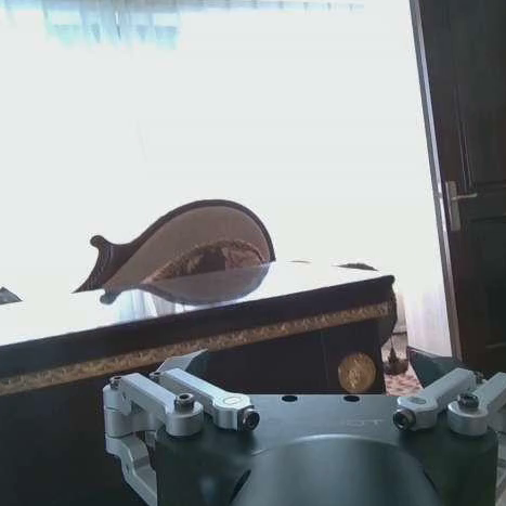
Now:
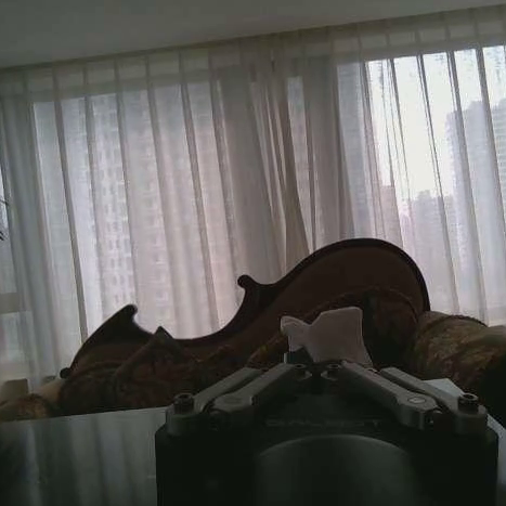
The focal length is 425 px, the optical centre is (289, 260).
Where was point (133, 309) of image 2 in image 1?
out of view
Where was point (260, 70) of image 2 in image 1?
[104, 33]
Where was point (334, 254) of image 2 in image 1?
[186, 213]
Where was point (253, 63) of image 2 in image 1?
[95, 24]
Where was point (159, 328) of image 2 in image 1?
[2, 289]
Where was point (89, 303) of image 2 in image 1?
out of view
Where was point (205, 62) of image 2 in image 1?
[39, 15]
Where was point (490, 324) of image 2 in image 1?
hidden
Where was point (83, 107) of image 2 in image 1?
out of view
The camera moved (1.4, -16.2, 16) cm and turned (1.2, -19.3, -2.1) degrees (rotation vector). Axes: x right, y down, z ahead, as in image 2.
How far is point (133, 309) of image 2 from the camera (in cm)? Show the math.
Match in image 1: out of view, so can't triangulate
Depth by eye ≈ 193.0 cm
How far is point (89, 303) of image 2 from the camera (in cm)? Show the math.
Match in image 1: out of view, so can't triangulate
Depth by eye ≈ 252.3 cm
